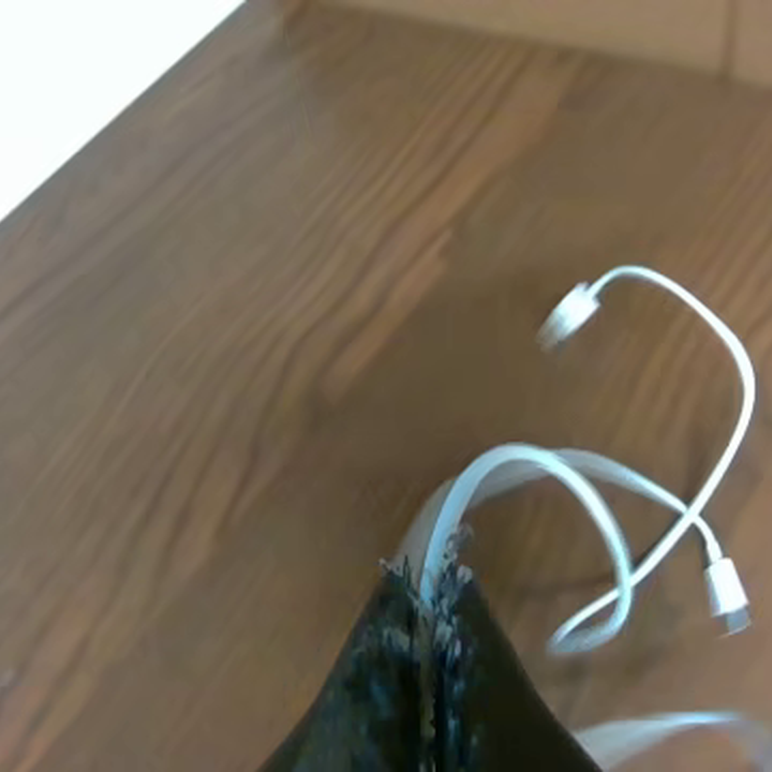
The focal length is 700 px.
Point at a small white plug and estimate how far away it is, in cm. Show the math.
Location: (575, 309)
Opposite edges: (539, 344), (591, 293)
Size in pixels = √((591 - 539)² + (344 - 293)²) = 73 px
Real size ≈ 3.7 cm
Depth = focal length · real size / size in pixels = 700 · 3.7 / 73 = 35.5 cm
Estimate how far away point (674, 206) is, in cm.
35.2
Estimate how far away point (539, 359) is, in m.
0.327
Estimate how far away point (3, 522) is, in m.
0.365
